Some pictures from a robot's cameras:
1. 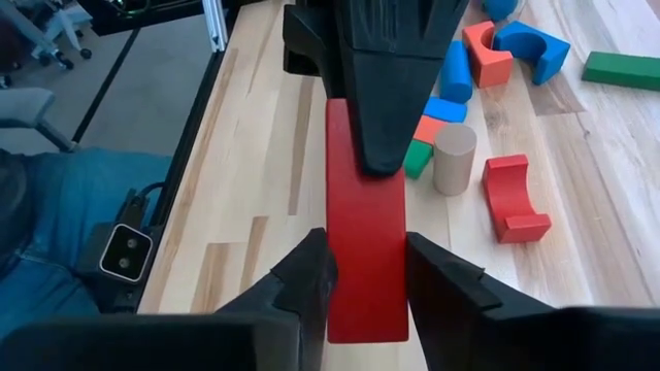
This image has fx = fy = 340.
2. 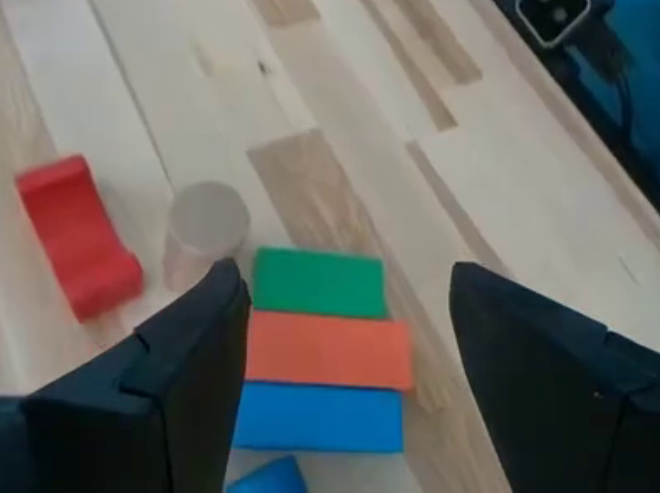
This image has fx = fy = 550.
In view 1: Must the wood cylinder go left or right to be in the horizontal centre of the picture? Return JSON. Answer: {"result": "left"}
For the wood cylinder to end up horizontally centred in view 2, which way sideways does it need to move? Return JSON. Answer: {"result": "right"}
